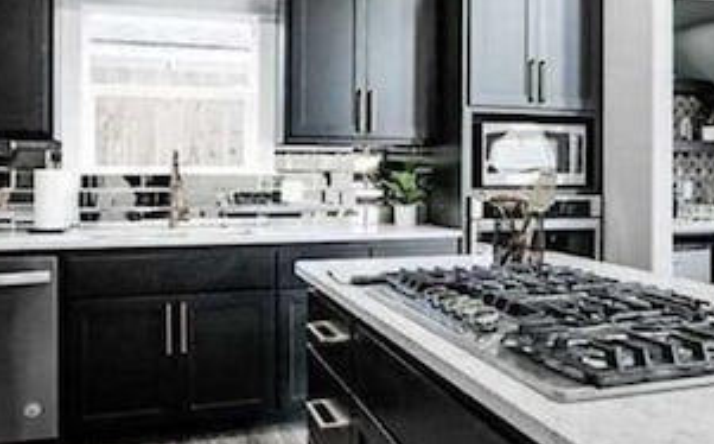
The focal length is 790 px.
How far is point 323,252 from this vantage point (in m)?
3.85

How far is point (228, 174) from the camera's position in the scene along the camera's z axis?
440cm

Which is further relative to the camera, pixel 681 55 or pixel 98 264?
pixel 681 55

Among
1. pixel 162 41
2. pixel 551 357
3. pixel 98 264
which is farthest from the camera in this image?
pixel 162 41

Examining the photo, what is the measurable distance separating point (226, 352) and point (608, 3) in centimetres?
270

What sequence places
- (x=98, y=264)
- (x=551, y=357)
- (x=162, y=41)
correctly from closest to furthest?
(x=551, y=357) < (x=98, y=264) < (x=162, y=41)

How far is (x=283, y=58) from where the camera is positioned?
13.5ft

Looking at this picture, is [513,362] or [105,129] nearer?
[513,362]

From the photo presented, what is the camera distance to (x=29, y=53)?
372cm

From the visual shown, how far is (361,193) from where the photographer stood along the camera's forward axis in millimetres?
4590

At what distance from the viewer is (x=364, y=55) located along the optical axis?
13.7 feet

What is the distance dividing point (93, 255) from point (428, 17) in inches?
83.2

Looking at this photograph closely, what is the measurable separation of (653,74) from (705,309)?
8.74ft

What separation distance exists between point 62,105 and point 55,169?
34 cm

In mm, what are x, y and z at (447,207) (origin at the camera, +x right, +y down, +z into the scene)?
(495, -84, 4287)

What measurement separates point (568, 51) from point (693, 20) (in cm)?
86

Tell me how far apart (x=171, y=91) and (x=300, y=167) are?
0.81 meters

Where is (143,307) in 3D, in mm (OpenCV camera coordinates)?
(-949, 371, 3667)

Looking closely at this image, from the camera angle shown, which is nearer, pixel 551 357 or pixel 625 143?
pixel 551 357

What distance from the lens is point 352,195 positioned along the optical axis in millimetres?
4583

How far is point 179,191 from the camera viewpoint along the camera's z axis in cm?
427

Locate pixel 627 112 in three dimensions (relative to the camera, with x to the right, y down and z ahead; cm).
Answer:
(143, -58, 407)

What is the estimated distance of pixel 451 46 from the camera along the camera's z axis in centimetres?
416
